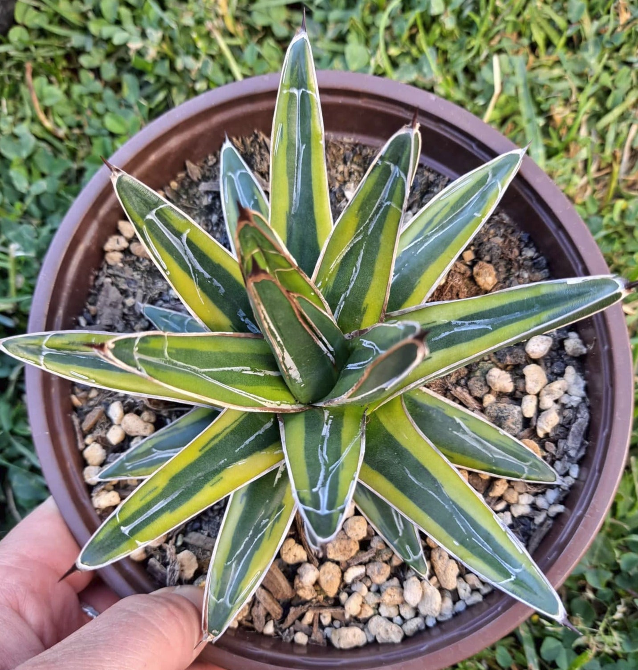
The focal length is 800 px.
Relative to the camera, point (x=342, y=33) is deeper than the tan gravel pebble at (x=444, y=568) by 6 centimeters.
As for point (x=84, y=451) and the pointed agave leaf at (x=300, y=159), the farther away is point (x=84, y=451).
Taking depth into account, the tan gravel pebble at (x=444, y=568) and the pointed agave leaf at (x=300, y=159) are 11 centimeters apart.
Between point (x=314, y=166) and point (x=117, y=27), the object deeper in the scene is point (x=117, y=27).
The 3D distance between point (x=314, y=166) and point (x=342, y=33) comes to 10 centimeters.
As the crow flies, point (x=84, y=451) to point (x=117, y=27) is 15 centimeters.
